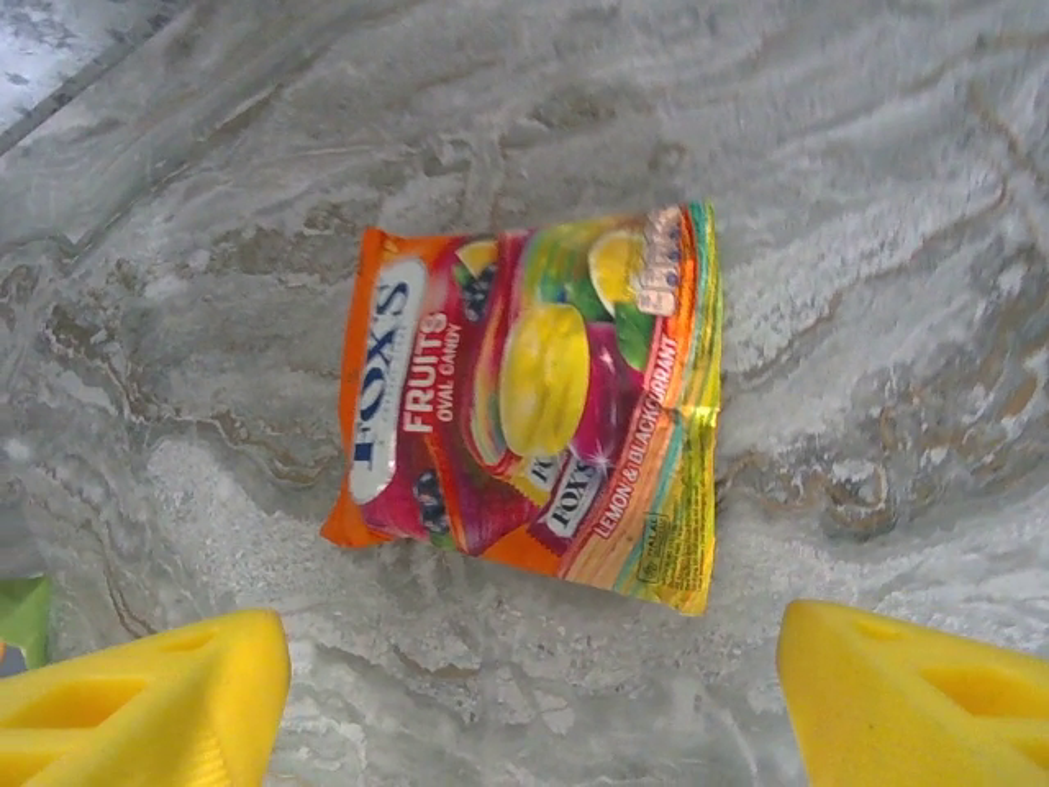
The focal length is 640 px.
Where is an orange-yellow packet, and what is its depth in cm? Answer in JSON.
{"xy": [530, 402], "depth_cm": 21.5}
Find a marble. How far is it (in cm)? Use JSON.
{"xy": [187, 209], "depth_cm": 37.7}
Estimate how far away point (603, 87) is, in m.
0.26
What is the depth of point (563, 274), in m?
0.22
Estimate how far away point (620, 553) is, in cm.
20.1
